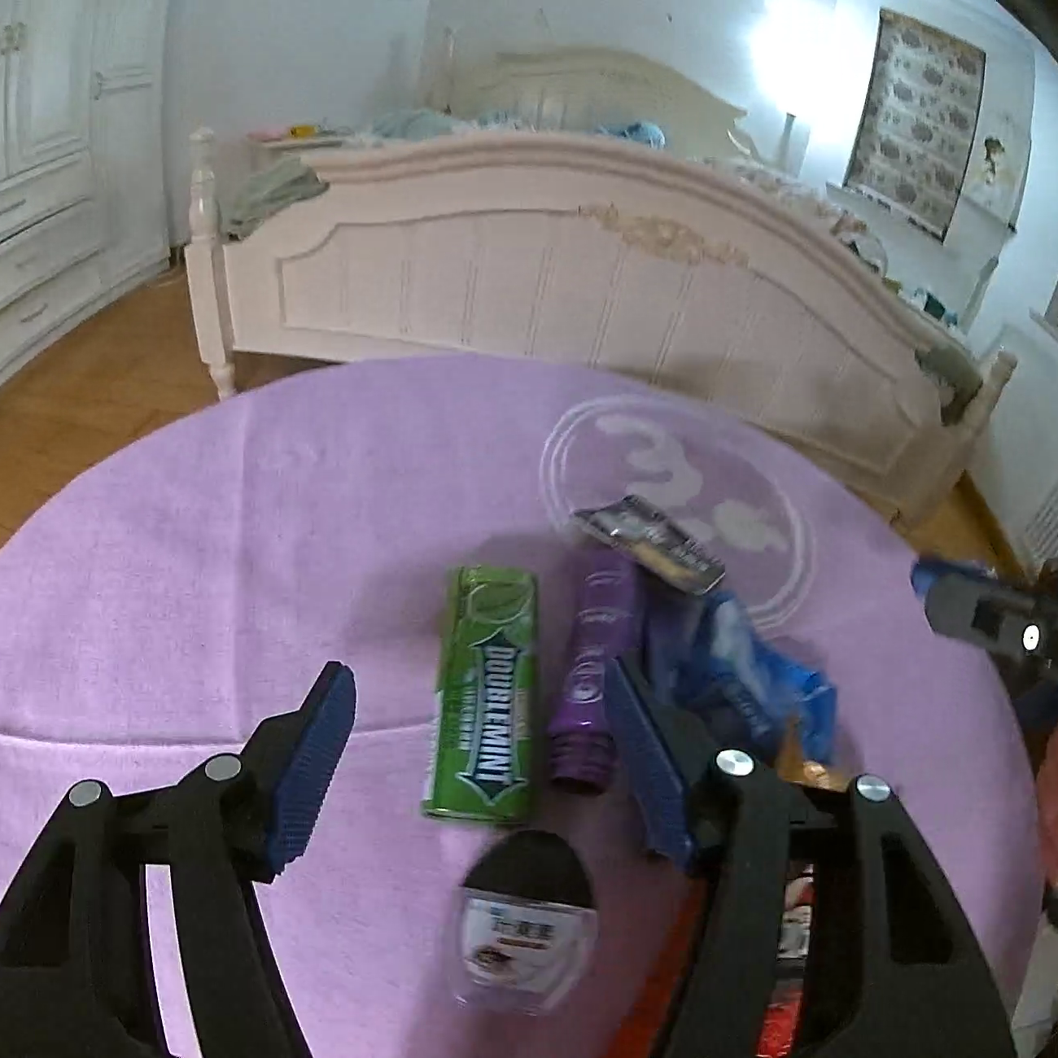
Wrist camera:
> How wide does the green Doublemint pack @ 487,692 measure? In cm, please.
I'd estimate 2.9 centimetres.
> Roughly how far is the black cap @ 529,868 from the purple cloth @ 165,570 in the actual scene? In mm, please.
About 165 millimetres apart.
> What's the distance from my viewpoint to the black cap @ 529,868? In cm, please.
Estimated at 11.4 centimetres.
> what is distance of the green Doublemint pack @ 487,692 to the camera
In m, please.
Roughly 0.140 metres from the viewpoint.
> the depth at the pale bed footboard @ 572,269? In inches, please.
The camera is 32.7 inches from the pale bed footboard @ 572,269.
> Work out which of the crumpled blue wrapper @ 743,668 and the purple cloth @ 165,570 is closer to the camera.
That's the crumpled blue wrapper.
